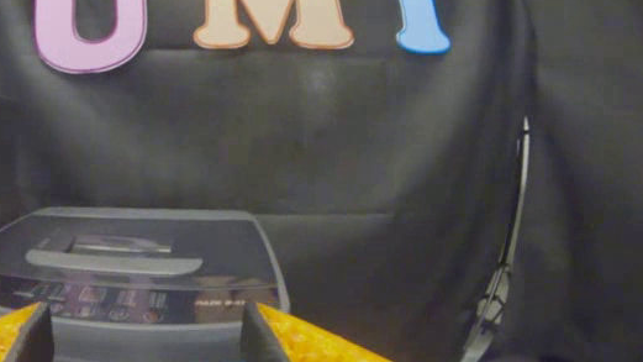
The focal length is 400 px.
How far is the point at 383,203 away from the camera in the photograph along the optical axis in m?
0.95

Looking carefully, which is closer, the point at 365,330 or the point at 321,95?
the point at 321,95

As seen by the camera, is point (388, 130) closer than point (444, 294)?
Yes

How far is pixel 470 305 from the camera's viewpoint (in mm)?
1115

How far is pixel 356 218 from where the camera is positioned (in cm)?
93.3

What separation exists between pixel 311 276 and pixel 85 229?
20.78 inches

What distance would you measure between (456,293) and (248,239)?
0.74 meters

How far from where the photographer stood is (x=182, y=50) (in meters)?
0.76

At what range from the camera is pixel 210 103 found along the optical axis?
0.80 m

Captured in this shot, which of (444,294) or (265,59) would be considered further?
(444,294)

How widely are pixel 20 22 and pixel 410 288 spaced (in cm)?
121.6

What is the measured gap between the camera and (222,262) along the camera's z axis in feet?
1.71

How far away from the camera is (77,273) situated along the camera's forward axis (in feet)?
1.36

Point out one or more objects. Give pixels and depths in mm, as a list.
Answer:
- dark control panel (109,302): 373 mm

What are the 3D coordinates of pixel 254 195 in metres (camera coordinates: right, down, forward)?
(-0.141, 0.036, 0.857)

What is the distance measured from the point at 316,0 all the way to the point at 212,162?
47.2 centimetres

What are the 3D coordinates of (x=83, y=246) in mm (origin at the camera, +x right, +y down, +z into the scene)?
(-329, 115, 496)

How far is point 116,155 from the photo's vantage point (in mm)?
767
